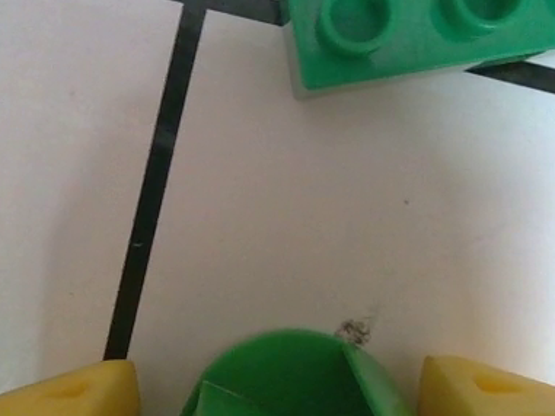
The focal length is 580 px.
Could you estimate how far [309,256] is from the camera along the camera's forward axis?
0.095 meters

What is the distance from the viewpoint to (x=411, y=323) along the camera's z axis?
97 millimetres

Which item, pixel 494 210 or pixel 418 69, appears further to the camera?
pixel 494 210

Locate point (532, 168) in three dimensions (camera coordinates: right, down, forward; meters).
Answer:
(0.042, -0.007, 0.095)

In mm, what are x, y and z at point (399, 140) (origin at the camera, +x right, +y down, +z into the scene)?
(20, -11, 93)

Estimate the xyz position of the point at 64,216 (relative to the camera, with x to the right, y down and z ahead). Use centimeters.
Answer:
(-3.5, 0.1, 9.4)

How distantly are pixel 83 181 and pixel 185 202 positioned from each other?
1.7 centimetres

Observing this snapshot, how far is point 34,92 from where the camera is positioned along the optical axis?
0.091m

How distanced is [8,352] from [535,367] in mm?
88

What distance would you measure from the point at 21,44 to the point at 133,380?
56 mm

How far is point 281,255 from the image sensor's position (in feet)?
0.313

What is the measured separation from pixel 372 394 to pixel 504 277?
0.033m

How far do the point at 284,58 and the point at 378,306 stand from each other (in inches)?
1.71

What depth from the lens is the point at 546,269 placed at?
0.317 ft

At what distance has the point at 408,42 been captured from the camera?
72 mm

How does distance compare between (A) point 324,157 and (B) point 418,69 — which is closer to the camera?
(B) point 418,69

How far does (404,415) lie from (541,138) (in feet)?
0.162

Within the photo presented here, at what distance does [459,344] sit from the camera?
0.098 metres

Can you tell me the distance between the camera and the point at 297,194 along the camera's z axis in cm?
9.4

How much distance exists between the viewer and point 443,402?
81 mm
